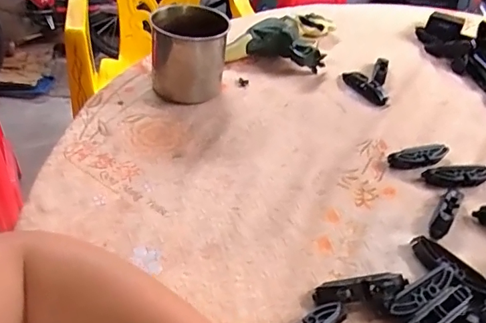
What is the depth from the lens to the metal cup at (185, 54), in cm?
58.7
